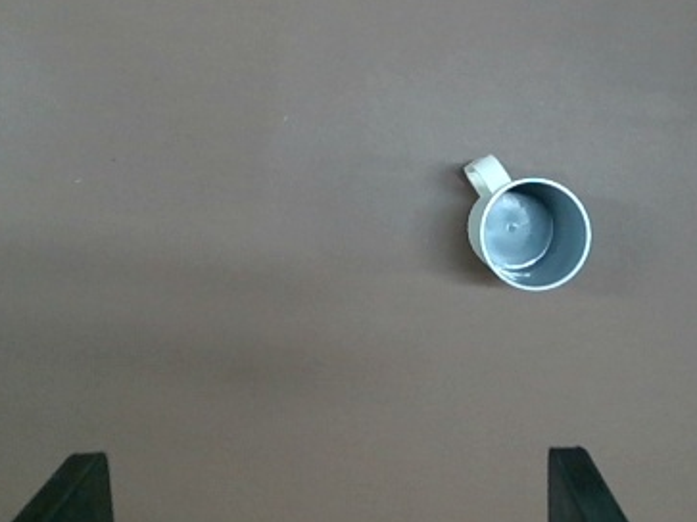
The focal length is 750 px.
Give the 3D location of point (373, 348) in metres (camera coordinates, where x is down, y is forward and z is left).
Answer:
(0.074, 0.647, -0.022)

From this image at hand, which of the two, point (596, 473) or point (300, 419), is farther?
point (300, 419)

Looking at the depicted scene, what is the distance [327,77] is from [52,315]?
1.021ft

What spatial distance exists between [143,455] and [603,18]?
1.789 ft

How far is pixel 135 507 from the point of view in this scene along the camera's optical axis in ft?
2.197

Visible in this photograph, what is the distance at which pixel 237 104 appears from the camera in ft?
2.058

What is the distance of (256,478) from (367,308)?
0.177 metres

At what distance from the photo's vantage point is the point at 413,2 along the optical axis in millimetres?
612

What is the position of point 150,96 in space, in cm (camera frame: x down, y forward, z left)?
(-14.0, 62.9, 16.8)

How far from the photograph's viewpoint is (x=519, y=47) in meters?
0.613

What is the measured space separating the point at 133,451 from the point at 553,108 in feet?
1.530

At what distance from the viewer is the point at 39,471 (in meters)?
0.669

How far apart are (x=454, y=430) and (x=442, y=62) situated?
0.316 meters

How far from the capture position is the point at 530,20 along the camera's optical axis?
24.01 inches

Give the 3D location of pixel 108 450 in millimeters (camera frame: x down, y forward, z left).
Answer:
(161, 665, 206)

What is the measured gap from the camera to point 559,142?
62.1cm

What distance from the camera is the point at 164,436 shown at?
66.2 cm

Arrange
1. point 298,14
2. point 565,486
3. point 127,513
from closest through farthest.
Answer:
point 565,486, point 298,14, point 127,513

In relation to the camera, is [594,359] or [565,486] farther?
[594,359]

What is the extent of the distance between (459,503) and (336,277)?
22.4cm

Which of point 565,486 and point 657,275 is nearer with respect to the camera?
point 565,486

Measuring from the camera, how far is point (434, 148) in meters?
0.626

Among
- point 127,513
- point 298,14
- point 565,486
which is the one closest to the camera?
point 565,486
